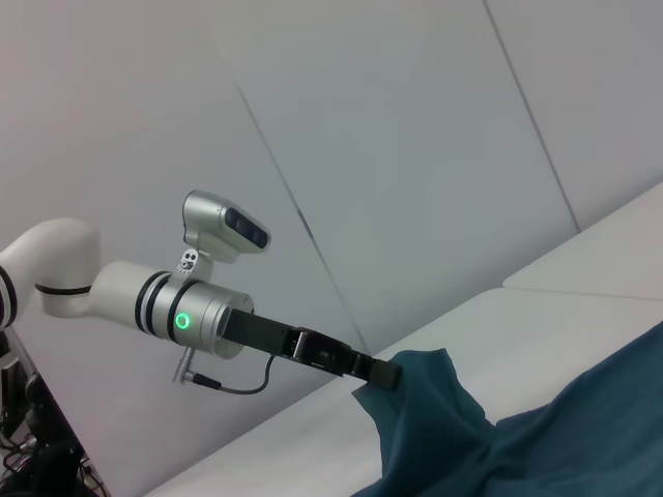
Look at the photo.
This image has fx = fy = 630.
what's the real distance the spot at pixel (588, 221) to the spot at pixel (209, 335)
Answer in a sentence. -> Going straight from the spot at pixel (588, 221) to the spot at pixel (209, 335) covers 73.6 cm.
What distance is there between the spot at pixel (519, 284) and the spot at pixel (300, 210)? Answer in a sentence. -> As the crow flies, the spot at pixel (519, 284) to the spot at pixel (300, 210) is 33.0 cm.
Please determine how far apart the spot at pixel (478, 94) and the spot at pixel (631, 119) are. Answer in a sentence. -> The distance of the spot at pixel (478, 94) from the spot at pixel (631, 119) is about 26.6 cm.
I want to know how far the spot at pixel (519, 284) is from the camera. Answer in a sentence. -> The distance between the lens and the spot at pixel (519, 284) is 89.2 cm.
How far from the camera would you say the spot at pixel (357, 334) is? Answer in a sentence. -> The camera depth at the spot at pixel (357, 334) is 95.5 cm.
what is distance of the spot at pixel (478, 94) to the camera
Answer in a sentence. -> In this image, the depth of the spot at pixel (478, 94) is roughly 96.1 cm.
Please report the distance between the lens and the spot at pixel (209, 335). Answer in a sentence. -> In this image, the depth of the spot at pixel (209, 335) is roughly 51.0 cm.
